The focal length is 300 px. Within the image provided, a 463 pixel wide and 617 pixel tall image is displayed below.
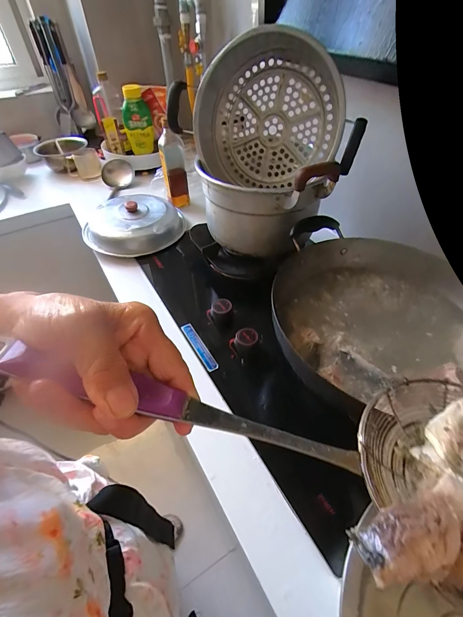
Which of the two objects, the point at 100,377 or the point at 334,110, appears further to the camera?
the point at 334,110

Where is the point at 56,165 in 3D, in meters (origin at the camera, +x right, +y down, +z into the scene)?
(-0.652, -0.532, 1.116)

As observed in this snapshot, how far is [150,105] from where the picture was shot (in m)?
1.027

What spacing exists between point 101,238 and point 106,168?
42.7 cm

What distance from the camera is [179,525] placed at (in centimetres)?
105.3

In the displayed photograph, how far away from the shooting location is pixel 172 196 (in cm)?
98.2

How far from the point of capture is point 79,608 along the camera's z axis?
0.593 ft

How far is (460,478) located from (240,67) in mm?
723

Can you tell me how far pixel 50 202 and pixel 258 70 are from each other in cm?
78.0

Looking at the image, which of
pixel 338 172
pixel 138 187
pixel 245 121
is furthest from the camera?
pixel 138 187

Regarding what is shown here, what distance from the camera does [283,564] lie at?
0.365m

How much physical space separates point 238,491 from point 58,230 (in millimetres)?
988

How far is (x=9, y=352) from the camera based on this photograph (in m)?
0.175

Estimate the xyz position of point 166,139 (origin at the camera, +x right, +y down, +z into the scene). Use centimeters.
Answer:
(-18.3, -47.8, 84.9)

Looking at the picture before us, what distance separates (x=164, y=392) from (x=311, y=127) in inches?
24.80

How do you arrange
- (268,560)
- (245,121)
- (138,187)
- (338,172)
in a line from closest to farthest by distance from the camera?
1. (268,560)
2. (338,172)
3. (245,121)
4. (138,187)

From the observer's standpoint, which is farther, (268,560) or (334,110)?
(334,110)

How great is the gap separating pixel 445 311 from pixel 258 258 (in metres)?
0.358

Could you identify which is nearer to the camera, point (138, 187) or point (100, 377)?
point (100, 377)

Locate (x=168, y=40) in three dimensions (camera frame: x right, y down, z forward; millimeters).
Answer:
(-224, -952, 1067)

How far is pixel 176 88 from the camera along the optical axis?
559 millimetres

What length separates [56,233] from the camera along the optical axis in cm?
101.5

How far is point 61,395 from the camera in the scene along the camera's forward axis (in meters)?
0.172
